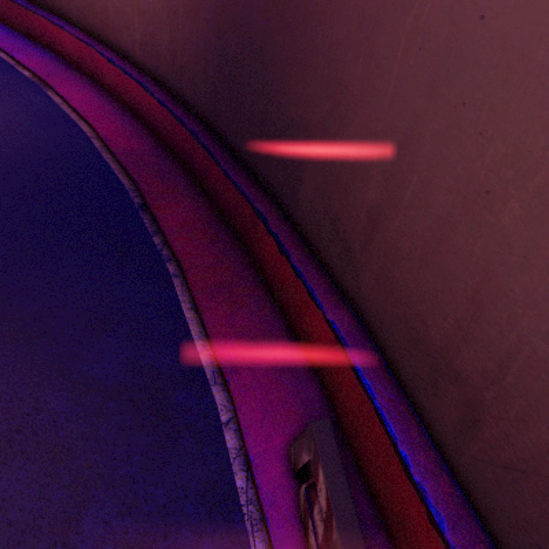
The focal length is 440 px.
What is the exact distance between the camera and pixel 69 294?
900 cm

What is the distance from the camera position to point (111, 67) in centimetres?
1543

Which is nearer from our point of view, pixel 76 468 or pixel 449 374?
pixel 449 374

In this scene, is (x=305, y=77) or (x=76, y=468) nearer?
(x=76, y=468)

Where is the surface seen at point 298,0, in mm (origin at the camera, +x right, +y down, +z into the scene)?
(466, -5182, 7839)

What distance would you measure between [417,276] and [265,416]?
3477 millimetres

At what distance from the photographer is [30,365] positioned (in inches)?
305

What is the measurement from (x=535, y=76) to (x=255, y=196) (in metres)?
6.86

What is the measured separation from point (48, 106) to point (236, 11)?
27.4 feet

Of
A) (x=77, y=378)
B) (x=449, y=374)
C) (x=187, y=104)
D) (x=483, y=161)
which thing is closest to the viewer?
(x=483, y=161)

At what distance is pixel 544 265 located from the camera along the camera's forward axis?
4.28 metres

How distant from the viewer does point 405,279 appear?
21.2 ft

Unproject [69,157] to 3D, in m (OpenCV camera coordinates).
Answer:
(-5.82, -3.42, 12.74)

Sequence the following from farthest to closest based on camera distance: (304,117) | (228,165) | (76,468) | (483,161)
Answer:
(228,165) > (304,117) > (76,468) > (483,161)

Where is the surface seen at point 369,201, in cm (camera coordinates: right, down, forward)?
(157, -122, 699)

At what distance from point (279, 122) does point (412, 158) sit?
4185 mm

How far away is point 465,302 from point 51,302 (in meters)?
7.46

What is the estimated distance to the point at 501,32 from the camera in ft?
14.4

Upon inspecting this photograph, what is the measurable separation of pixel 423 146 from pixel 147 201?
7885 millimetres

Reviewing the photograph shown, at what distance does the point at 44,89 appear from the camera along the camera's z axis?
1577 cm

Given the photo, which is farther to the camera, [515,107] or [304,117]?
[304,117]

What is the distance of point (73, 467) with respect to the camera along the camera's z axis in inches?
263

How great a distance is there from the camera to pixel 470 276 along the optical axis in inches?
206
